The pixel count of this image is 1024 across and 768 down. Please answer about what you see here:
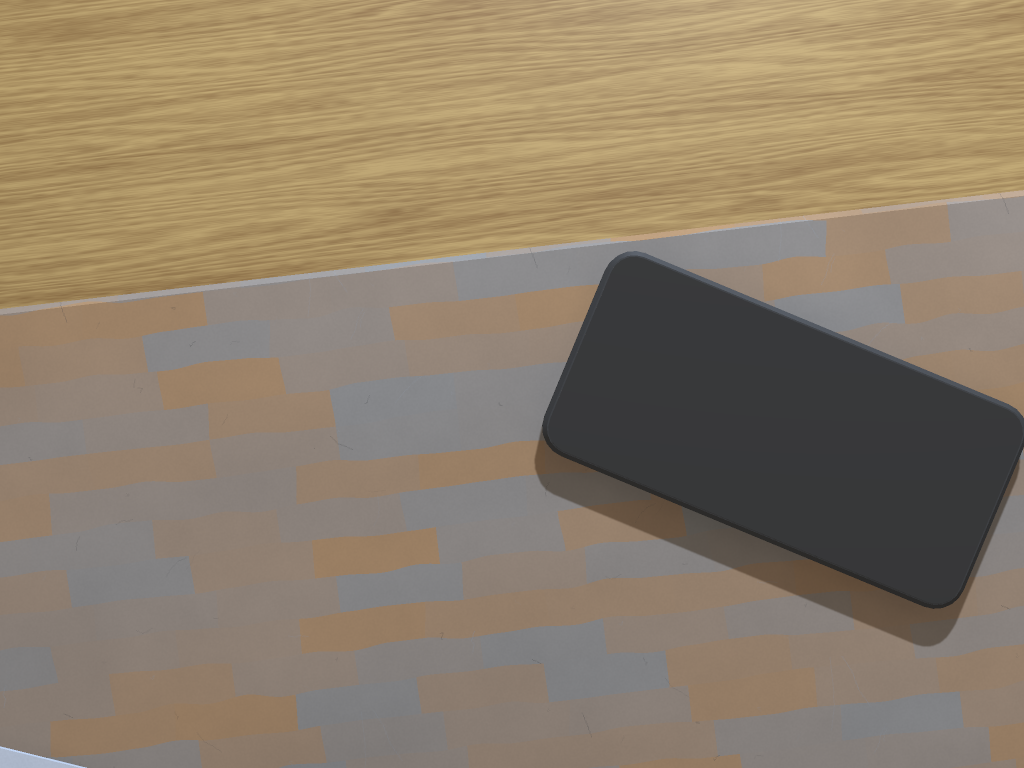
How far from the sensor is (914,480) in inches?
24.44

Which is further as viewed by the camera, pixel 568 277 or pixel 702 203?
pixel 702 203

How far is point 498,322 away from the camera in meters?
0.628

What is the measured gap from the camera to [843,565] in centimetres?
62.1

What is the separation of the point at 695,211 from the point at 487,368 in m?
0.834

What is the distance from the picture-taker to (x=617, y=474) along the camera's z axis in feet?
2.037

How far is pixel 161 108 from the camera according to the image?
1.437m

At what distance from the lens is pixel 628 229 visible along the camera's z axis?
1.439 meters

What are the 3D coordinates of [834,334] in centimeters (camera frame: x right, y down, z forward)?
(10.9, -1.7, 62.1)

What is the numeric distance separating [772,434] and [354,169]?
2.835 ft

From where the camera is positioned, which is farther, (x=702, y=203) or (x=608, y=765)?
(x=702, y=203)

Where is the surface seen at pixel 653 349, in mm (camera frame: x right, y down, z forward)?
(48, -12, 620)

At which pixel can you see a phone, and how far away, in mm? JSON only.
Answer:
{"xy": [784, 429], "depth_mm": 620}

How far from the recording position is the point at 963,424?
62.0cm

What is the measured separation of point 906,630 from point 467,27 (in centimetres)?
90.0

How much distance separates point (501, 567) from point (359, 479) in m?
0.057

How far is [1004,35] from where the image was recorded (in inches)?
56.51
